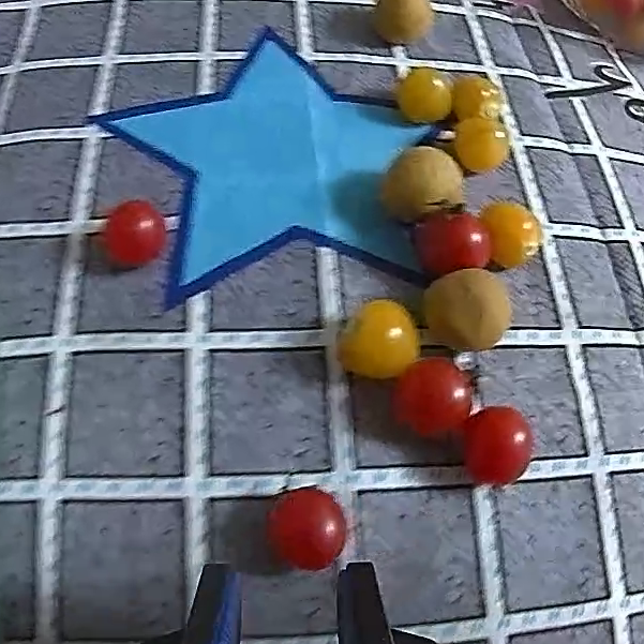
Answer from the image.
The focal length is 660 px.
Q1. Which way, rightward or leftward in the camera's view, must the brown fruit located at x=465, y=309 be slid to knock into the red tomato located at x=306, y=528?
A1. leftward

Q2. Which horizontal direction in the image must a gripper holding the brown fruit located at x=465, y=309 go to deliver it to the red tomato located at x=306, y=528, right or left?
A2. left

